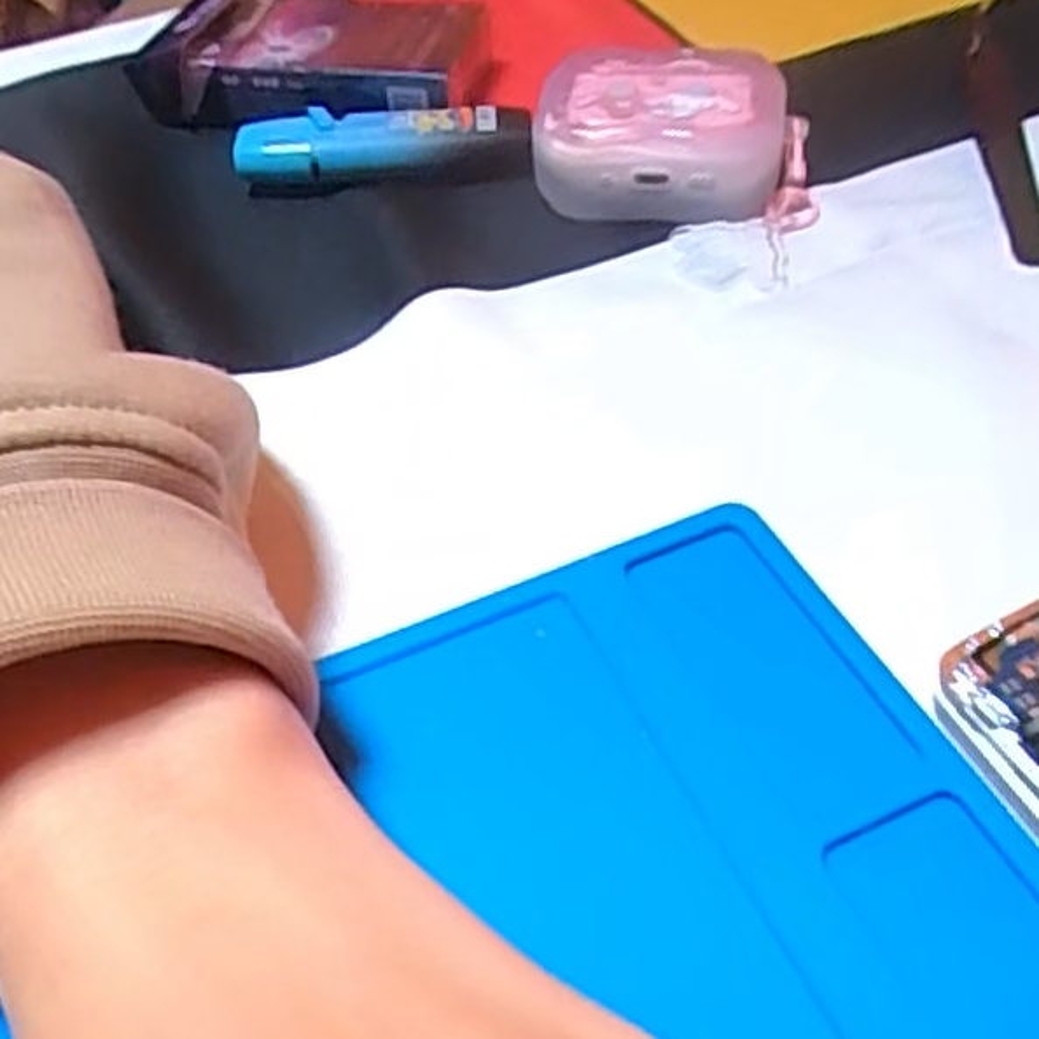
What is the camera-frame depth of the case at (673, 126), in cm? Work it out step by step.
Edge pixels: (531, 136), (785, 136)
Actual size across the line of sight ~ 6.8 cm
Size in pixels = 785 - 531 = 254 px
Focal length ~ 1110 px
Distance from the camera = focal length * actual size / size in pixels = 1110 * 6.8 / 254 = 29.7 cm
